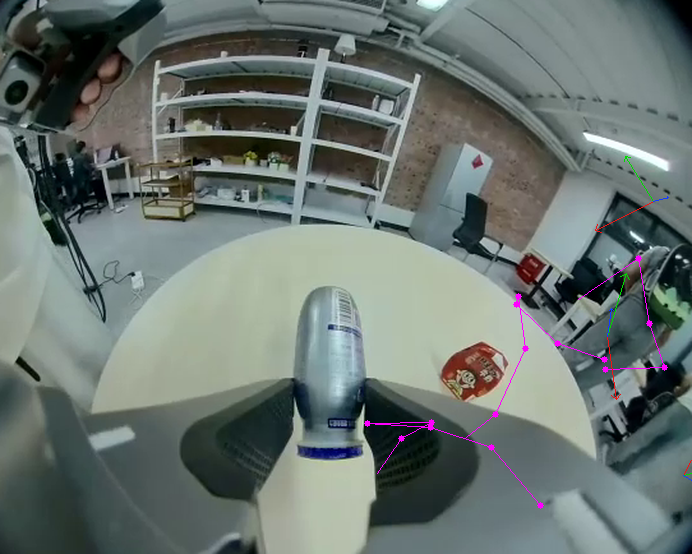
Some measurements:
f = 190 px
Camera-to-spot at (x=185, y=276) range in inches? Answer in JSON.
{"estimate_in": 10.9}
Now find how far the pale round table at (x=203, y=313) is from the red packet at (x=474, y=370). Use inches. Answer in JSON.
{"estimate_in": 15.2}
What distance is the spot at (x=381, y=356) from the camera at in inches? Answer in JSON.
{"estimate_in": 10.4}
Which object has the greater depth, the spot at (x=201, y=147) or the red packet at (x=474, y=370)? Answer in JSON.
{"estimate": "spot at (x=201, y=147)"}
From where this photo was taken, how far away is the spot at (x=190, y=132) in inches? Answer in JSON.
{"estimate_in": 58.3}
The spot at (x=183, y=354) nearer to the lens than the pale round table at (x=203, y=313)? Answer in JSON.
{"estimate": true}
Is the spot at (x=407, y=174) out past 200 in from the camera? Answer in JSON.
{"estimate": false}
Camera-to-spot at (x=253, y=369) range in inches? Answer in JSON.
{"estimate_in": 7.9}
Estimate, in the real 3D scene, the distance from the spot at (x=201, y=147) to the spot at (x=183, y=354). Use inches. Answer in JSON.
{"estimate_in": 127.1}
